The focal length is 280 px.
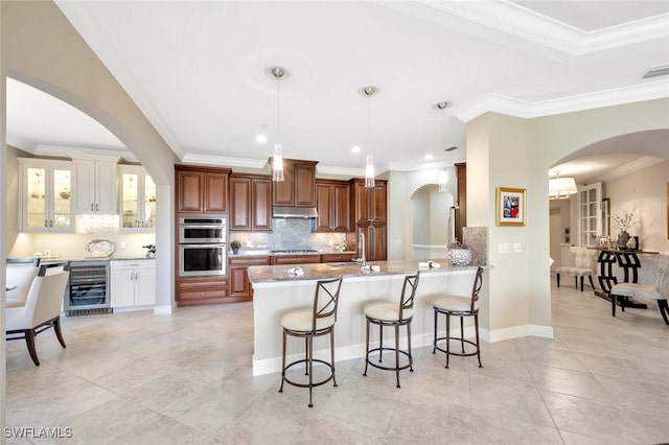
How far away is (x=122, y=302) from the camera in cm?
473

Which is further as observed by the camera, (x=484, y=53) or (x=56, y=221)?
(x=56, y=221)

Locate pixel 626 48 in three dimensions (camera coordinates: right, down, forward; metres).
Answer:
(2.59, -1.54, 2.47)

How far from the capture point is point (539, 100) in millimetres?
3295

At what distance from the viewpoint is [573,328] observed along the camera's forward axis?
149 inches

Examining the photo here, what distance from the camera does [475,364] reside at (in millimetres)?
2844

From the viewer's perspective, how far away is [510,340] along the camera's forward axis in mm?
3389

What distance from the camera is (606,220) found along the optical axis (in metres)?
6.67

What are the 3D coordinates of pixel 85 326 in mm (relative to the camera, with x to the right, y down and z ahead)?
(-3614, 1508, 4031)

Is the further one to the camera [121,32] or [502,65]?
[502,65]

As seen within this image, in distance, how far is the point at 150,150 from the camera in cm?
366

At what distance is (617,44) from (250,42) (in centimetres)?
318

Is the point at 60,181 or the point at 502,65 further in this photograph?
the point at 60,181

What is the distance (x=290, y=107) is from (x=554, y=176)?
679 cm

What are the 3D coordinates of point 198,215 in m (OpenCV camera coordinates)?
(-2.54, -0.13, 5.18)

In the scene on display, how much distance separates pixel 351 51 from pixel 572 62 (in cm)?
205

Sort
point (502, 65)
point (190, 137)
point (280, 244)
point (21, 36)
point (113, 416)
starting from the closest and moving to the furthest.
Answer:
point (21, 36), point (113, 416), point (502, 65), point (190, 137), point (280, 244)

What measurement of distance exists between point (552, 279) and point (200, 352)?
8862mm

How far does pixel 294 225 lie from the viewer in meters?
6.33

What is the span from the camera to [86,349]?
3234 millimetres

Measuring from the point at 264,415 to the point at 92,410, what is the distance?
1.34 meters

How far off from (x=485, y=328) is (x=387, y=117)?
2.97 metres

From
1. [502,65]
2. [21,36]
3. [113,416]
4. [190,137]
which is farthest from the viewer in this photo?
[190,137]
